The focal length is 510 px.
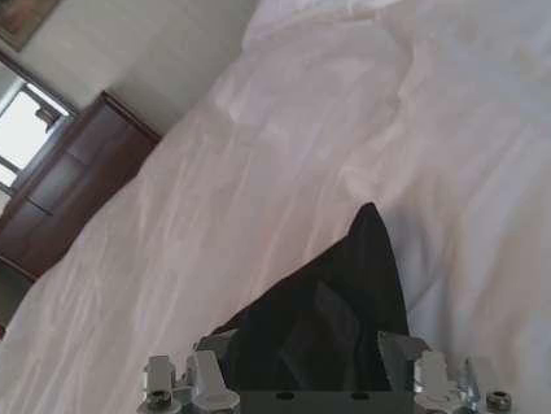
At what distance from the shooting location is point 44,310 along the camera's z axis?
1.247 meters

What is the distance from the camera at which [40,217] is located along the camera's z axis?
113.14 inches

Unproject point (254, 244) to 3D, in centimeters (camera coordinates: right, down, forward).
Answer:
(-2.0, 3.8, 50.4)

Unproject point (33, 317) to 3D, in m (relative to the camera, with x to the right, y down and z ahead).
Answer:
(-0.619, 0.282, 1.294)

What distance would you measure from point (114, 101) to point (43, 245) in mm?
916

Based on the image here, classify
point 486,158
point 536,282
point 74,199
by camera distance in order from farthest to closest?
point 74,199, point 486,158, point 536,282

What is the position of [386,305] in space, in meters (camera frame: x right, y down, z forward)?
(0.063, 0.056, 0.284)

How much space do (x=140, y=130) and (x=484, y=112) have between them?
9.006ft

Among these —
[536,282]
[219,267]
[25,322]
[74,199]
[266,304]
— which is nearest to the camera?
[536,282]

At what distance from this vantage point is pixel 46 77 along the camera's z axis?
3.124 metres

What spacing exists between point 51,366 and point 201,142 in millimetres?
485

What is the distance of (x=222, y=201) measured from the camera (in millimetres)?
647

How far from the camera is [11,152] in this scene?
3.142 m

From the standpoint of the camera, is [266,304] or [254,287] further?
[254,287]

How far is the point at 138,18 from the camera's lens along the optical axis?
3181 millimetres

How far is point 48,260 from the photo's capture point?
2.938 meters

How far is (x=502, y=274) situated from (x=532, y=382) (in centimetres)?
5.8

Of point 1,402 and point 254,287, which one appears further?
point 1,402

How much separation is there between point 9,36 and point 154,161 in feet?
7.479

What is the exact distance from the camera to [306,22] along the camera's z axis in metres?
1.038

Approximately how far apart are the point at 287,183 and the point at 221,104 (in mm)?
668

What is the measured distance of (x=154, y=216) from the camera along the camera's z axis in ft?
3.019

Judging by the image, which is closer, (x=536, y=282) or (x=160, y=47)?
(x=536, y=282)
